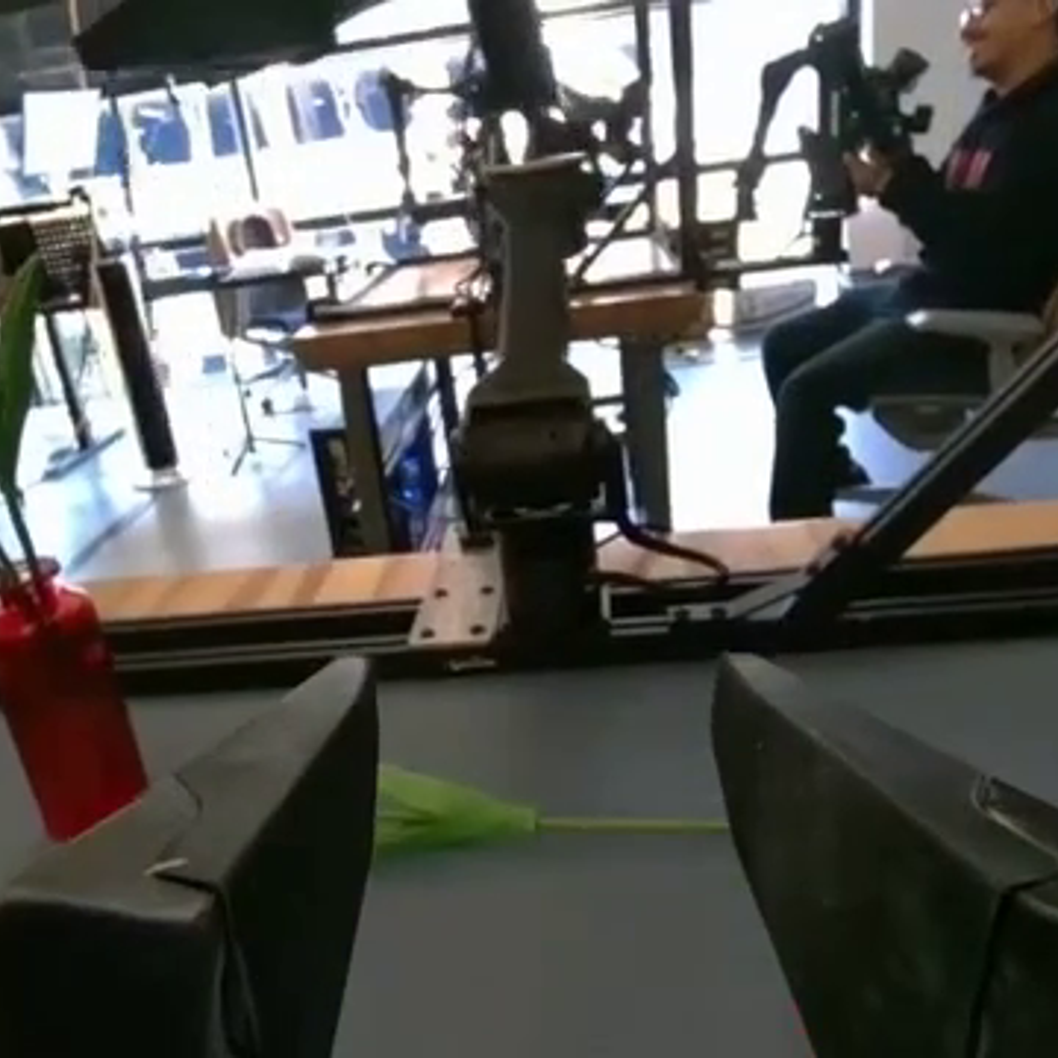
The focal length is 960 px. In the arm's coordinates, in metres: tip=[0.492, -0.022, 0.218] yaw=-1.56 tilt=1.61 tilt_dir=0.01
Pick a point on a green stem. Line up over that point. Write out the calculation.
Green stem: pixel (548, 824)
Spot straight below the gripper: below the picture
Offset right in the picture ≈ 0.003 m
Offset up in the picture ≈ 0.265 m
Picture right, in the arm's axes = (cos(yaw), sin(yaw)) = (cos(-1.56), sin(-1.56)) = (0.011, -1.000)
Picture up, in the arm's axes = (-sin(yaw), cos(yaw)) = (1.000, 0.011)
Move = offset right × picture right + offset up × picture up = 0.003 × (0.011, -1.000) + 0.265 × (1.000, 0.011) = (0.265, 0.000) m
New position = tip + move = (0.492, -0.022) + (0.265, 0.000) = (0.757, -0.022) m
Length of the move = √(0.265² + 0.000²) = 0.265 m
Lined up before the move (within 0.02 m)? 0.265 ≥ 0.02, so no
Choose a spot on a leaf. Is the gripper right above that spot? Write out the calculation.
Leaf: pixel (13, 395)
Spot straight below the gripper: below the picture
Offset right in the picture ≈ -0.204 m
Offset up in the picture ≈ 0.309 m
Picture right, in the arm's axes = (cos(yaw), sin(yaw)) = (cos(-1.56), sin(-1.56)) = (0.011, -1.000)
Picture up, in the arm's axes = (-sin(yaw), cos(yaw)) = (1.000, 0.011)
Move = offset right × picture right + offset up × picture up = -0.204 × (0.011, -1.000) + 0.309 × (1.000, 0.011) = (0.307, 0.207) m
New position = tip + move = (0.492, -0.022) + (0.307, 0.207) = (0.799, 0.185) m
Length of the move = √(0.307² + 0.207²) = 0.370 m
Lined up (within 0.02 m)? 0.370 ≥ 0.02, so no
